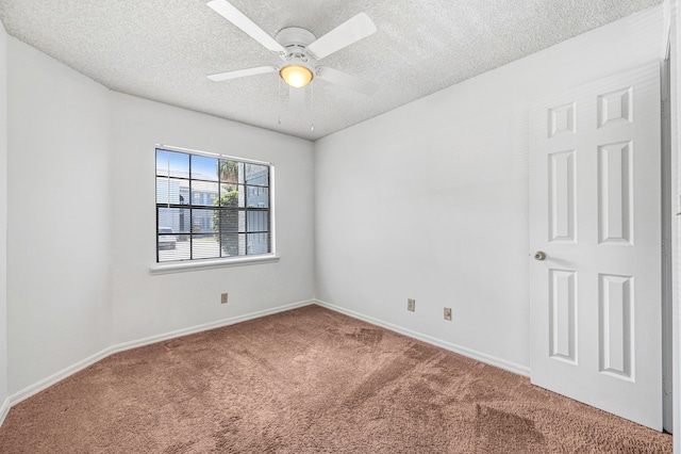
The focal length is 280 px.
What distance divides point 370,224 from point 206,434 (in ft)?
8.19

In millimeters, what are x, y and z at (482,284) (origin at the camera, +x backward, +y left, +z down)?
(-2457, -1237, 496)

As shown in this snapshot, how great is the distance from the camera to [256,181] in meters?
3.90

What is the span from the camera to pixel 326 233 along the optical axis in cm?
416

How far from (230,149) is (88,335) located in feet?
7.58

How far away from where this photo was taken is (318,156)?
4262 mm

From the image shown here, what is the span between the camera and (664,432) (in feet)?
5.23

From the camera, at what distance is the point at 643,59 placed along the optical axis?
1744 millimetres

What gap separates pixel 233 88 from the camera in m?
2.66

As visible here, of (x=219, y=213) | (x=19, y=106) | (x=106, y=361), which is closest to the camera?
(x=19, y=106)

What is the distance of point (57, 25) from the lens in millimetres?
1821

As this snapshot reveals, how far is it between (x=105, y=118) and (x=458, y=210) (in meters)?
3.41

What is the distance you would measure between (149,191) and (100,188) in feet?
1.33

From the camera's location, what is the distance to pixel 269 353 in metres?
2.67

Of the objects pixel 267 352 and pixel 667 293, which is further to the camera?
pixel 267 352

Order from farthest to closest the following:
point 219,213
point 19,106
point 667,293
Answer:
point 219,213, point 19,106, point 667,293

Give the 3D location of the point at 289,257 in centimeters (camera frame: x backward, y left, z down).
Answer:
(-407, 73, 44)

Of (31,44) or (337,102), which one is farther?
(337,102)

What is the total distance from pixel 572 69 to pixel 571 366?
6.73ft

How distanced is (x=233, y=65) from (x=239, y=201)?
1833 mm

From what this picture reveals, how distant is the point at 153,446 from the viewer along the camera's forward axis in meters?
1.54

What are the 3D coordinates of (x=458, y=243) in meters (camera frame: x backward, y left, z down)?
(-2.62, -1.09, 0.15)

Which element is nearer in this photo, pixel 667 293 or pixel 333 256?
pixel 667 293
